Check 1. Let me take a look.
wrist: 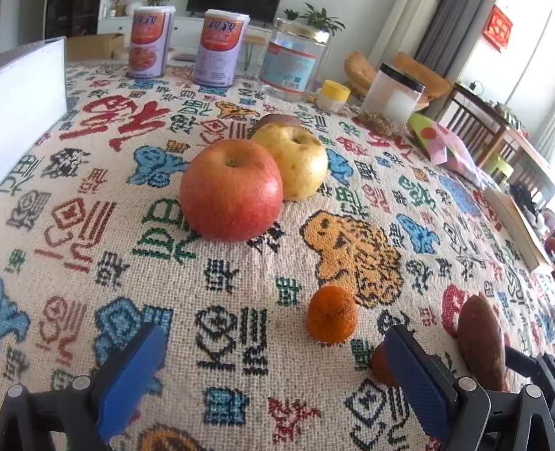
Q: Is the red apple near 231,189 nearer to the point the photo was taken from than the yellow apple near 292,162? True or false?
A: True.
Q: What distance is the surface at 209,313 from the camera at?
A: Close to 0.143m.
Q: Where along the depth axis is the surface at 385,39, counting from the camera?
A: 2.040m, roughly.
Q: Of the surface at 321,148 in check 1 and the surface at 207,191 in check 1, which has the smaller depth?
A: It's the surface at 207,191 in check 1.
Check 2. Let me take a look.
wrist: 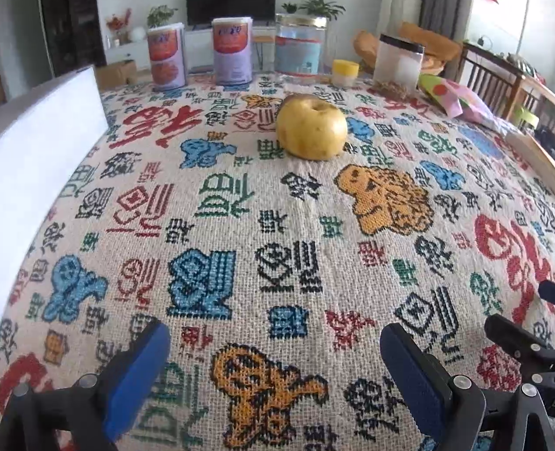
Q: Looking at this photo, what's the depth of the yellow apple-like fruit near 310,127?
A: Approximately 0.223m.
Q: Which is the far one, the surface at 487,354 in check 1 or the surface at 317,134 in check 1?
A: The surface at 317,134 in check 1 is further away.
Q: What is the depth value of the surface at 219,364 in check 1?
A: 0.125m from the camera.
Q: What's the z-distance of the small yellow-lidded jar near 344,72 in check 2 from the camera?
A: Approximately 0.408m.
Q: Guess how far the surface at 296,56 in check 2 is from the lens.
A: Around 0.384m.
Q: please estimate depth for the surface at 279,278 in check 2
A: That's 0.165m.
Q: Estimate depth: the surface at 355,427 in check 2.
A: Roughly 0.105m from the viewpoint.
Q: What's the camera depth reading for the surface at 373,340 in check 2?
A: The depth is 0.139m.
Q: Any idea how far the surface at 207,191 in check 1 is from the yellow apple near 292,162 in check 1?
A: Looks like 0.074m.
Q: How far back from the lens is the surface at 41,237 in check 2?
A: The depth is 0.178m.
